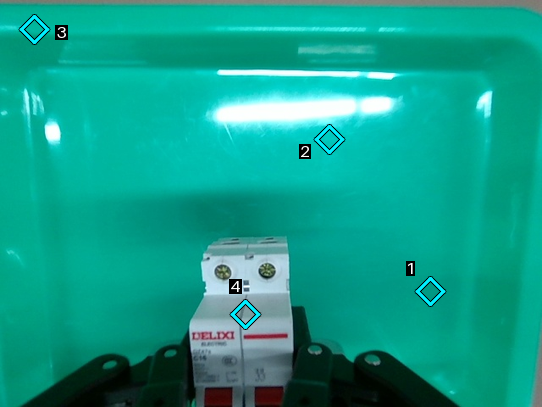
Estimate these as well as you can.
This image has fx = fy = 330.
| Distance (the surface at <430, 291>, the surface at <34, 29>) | 279 mm |
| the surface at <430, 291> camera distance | 219 mm |
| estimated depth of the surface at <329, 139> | 205 mm |
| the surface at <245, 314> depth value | 118 mm |
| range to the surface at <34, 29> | 169 mm |
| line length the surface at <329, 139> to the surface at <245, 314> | 127 mm |
